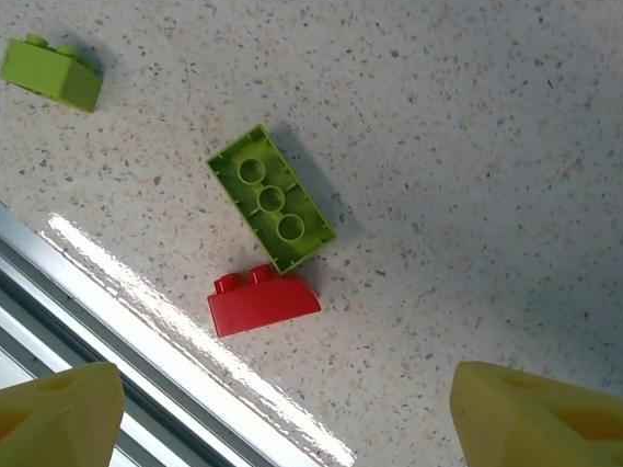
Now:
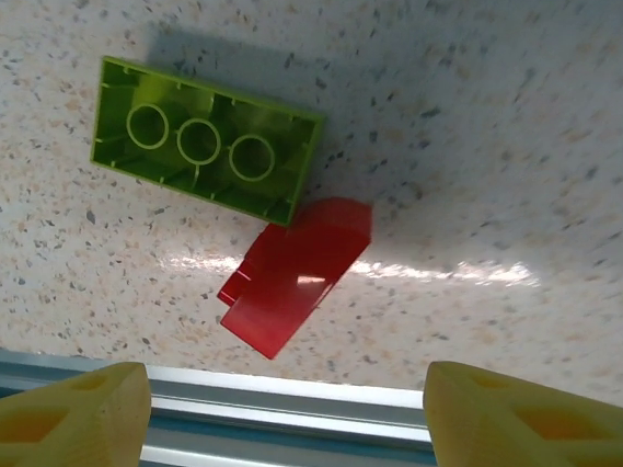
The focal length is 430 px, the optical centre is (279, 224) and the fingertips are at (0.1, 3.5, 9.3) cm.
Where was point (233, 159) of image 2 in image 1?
[281, 221]
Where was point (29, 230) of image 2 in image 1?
[107, 156]
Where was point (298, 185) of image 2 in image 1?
[302, 259]
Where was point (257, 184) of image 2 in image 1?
[281, 242]
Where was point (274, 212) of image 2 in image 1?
[279, 262]
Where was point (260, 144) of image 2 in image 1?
[299, 224]
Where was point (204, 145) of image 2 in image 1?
[269, 202]
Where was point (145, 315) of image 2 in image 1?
[135, 260]
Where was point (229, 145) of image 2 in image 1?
[282, 213]
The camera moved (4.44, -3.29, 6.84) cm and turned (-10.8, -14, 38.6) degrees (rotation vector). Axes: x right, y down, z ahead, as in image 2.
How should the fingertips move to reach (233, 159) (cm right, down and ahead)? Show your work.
Same point in image 1: (281, 221)
Lens distortion: small
With the camera's turn undone = (281, 221) rotated by (10.8, 14, -38.6) degrees = (352, 107)
Shift in x = 352 - 233 = 119 px
Pixels from centre = 352 - 279 = 73 px
Depth = (focal length * move right - pixels from centre * move ahead) / shift = (430 * 4.44 - 73 * 6.84) / 119 = (1909.2 - 499.32) / 119 = 1409.88 / 119 = 11.8 cm
Right of the camera = (x - centre x) * depth / focal length = (233 - 279) * 11.8 / 430 = -1.3 cm
Down from the camera = (y - centre y) * depth / focal length = (159 - 224) * 11.8 / 430 = -1.8 cm
Offset = (right, down, depth) - fingertips = (-1.3, -1.8, 11.8) - (0.1, 3.5, 9.3) = (-1.4, -5.3, 2.5) cm
Between the fingers? no
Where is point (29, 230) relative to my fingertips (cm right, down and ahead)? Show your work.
Same point in image 1: (107, 156)
Lens distortion: small
With the camera's turn undone = (107, 156) rotated by (10.8, 14, -38.6) degrees = (181, 169)
Shift in x = 181 - 29 = 152 px
Pixels from centre = 181 - 279 = -98 px
Depth = (focal length * move right - pixels from centre * move ahead) / shift = (430 * 4.44 - (-98) * 6.84) / 152 = (1909.2 - (-670.32)) / 152 = 2579.52 / 152 = 17.0 cm
Right of the camera = (x - centre x) * depth / focal length = (29 - 279) * 17.0 / 430 = -9.9 cm
Down from the camera = (y - centre y) * depth / focal length = (230 - 224) * 17.0 / 430 = 0.2 cm
Offset = (right, down, depth) - fingertips = (-9.9, 0.2, 17.0) - (0.1, 3.5, 9.3) = (-10.0, -3.3, 7.7) cm
Between the fingers? no
